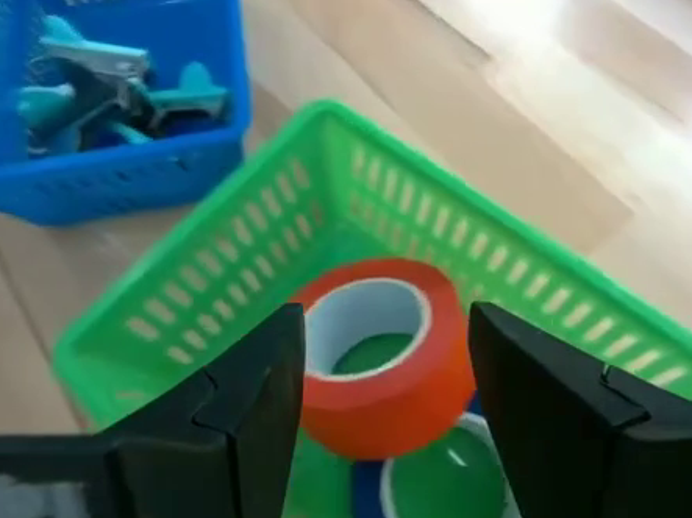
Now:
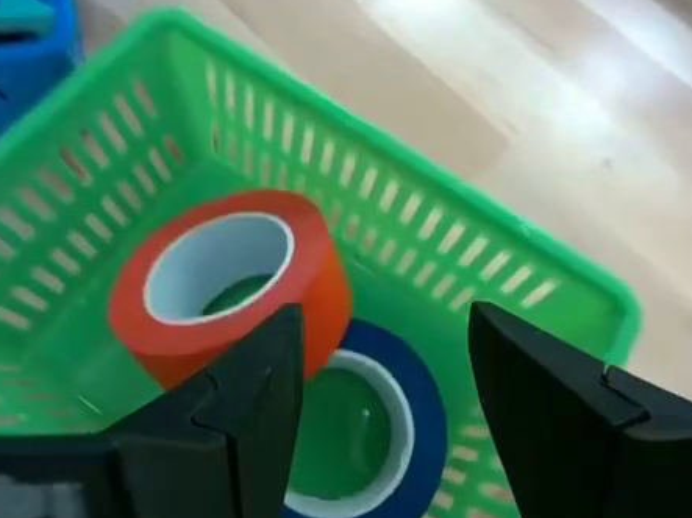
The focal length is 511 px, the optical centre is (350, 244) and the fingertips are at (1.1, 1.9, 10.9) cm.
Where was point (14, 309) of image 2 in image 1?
[183, 348]
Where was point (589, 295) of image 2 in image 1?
out of view
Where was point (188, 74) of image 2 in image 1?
[336, 151]
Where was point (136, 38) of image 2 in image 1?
[300, 126]
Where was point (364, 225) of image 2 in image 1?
[489, 295]
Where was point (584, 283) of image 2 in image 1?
out of view
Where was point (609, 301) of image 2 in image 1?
out of view
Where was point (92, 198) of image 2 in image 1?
[250, 257]
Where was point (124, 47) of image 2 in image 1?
[290, 135]
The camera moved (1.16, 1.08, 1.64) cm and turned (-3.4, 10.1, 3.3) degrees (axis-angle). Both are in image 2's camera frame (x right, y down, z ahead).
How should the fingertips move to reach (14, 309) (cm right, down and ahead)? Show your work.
Match in image 1: (183, 348)
Lens distortion: small
Without the rotation = (183, 348) rotated by (3.4, -10.1, -3.3) degrees = (85, 336)
Shift in x = 85 − 14 = 71 px
Pixels from centre = 85 − 350 = -265 px
Depth = (focal length × move right − pixels from centre × move ahead) / shift = (511 × 1.16 − (-265) × 1.64) / 71 = (592.76 − (-434.6)) / 71 = 1027.36 / 71 = 14.5 cm
Right of the camera = (x − centre x) × depth / focal length = (14 − 350) × 14.5 / 511 = -9.5 cm
Down from the camera = (y − centre y) × depth / focal length = (309 − 244) × 14.5 / 511 = 1.8 cm
Offset = (right, down, depth) − fingertips = (-9.5, 1.8, 14.5) − (1.1, 1.9, 10.9) = (-10.6, -0.1, 3.6) cm
Would closing now pinch that exact spot? no
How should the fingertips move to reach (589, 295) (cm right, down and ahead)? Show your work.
Match in image 1: out of view, so can't triangulate
Depth ≈ 13.0 cm
Right of the camera = (x − centre x) × depth / focal length = (589 − 350) × 13.0 / 511 = 6.1 cm
Down from the camera = (y − centre y) × depth / focal length = (295 − 244) × 13.0 / 511 = 1.3 cm
Offset = (right, down, depth) − fingertips = (6.1, 1.3, 13.0) − (1.1, 1.9, 10.9) = (5.0, -0.6, 2.1) cm
Would closing now pinch that exact spot? no
